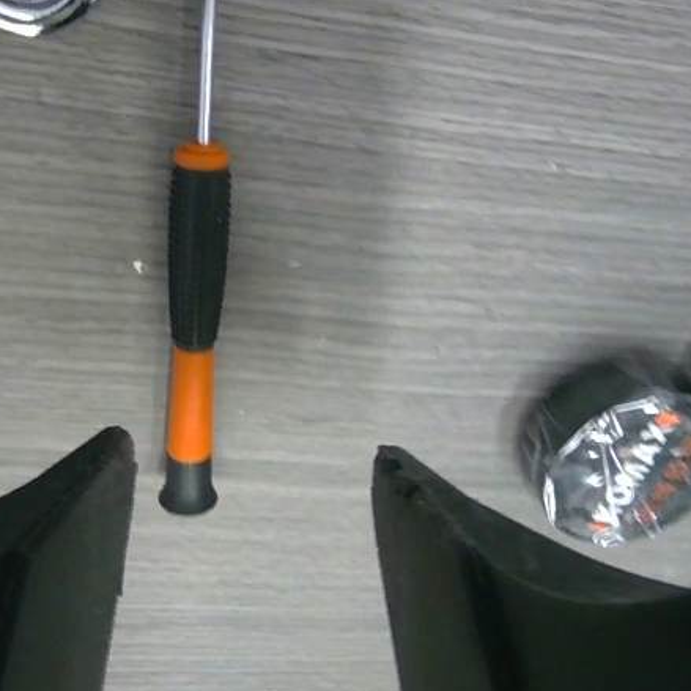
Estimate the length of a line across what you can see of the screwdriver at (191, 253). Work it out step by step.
True span ≈ 1.3 cm
Edge pixels: (169, 253), (227, 255)
Span in the image = √((227 - 169)² + (255 - 253)²) = 58 px
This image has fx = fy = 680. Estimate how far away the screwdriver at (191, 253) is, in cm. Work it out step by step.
Depth = focal length × true span / span in the image = 680 × 1.3 / 58 = 15.2 cm
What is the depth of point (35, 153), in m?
0.144
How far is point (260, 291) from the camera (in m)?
0.165
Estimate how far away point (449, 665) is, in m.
0.086
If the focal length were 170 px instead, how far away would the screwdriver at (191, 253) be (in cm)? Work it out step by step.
Depth = focal length × true span / span in the image = 170 × 1.3 / 58 = 3.8 cm
